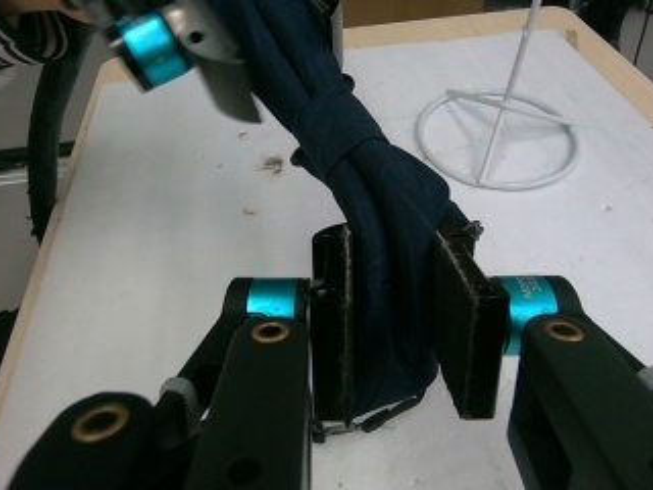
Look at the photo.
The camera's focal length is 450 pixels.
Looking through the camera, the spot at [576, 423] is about 5.4 centimeters away.
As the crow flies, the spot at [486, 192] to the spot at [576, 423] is 30.8 centimeters.
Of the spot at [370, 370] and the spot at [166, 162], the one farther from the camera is the spot at [166, 162].
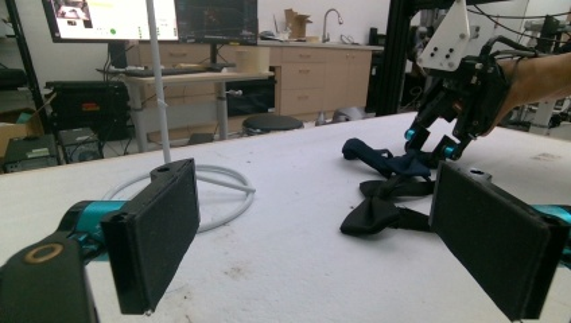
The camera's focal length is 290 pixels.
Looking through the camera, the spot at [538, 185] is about 32.7 centimeters away.
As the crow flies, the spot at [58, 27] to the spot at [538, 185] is 167.6 centimeters.
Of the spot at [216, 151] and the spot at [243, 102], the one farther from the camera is the spot at [243, 102].
